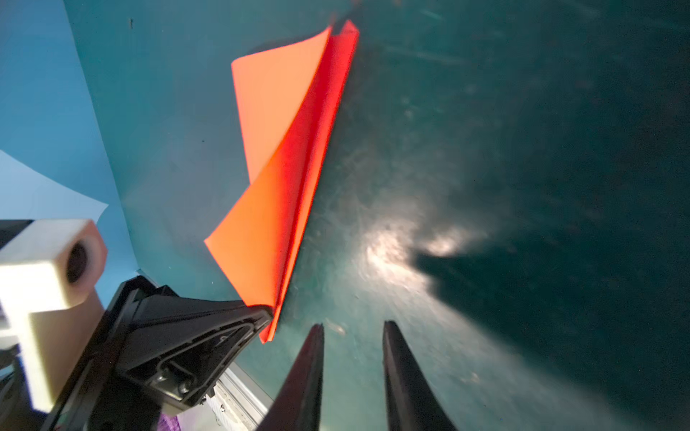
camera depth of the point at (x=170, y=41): 21 centimetres
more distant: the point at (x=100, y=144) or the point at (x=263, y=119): the point at (x=100, y=144)
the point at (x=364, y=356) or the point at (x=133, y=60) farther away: the point at (x=133, y=60)
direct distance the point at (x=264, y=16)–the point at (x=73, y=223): 14 centimetres
